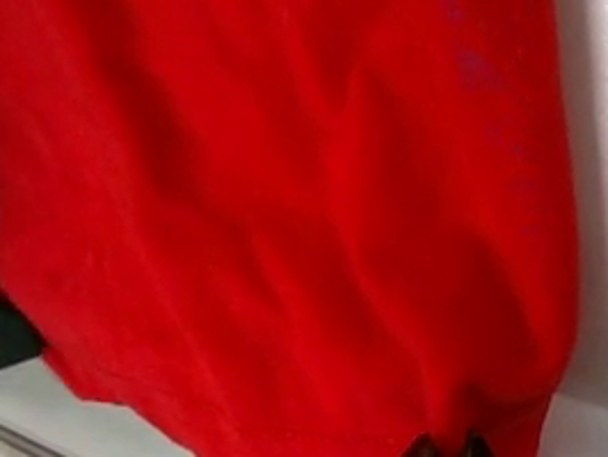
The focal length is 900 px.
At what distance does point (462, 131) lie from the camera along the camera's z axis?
0.407 feet

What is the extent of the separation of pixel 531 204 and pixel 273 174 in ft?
0.167

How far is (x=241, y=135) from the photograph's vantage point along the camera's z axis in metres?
0.159

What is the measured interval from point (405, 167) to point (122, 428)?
0.633 ft

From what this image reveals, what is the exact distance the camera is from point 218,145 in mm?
164

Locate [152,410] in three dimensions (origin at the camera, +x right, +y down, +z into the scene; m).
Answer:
(-0.037, 0.045, 0.227)

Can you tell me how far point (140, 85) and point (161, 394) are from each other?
3.19 inches

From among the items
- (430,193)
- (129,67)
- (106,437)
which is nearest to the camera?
(430,193)

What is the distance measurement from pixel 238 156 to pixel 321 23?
37 mm

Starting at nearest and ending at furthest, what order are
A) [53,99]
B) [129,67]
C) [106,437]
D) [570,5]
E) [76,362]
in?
[570,5], [129,67], [53,99], [76,362], [106,437]

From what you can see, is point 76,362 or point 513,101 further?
point 76,362

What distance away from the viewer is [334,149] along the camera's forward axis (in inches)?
5.59

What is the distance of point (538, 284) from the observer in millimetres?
129

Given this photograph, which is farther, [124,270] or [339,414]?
[124,270]

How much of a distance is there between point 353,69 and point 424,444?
0.186 ft

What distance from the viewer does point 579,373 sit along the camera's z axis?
0.142 meters

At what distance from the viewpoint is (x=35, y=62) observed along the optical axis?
0.628 feet

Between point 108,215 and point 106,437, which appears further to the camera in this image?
point 106,437

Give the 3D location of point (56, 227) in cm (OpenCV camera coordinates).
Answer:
(-5.4, 0.1, 21.7)

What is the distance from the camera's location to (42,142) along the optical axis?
206mm

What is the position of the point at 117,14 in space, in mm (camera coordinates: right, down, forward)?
(-30, -35, 165)

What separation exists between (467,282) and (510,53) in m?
0.037

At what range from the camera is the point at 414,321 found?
143 mm
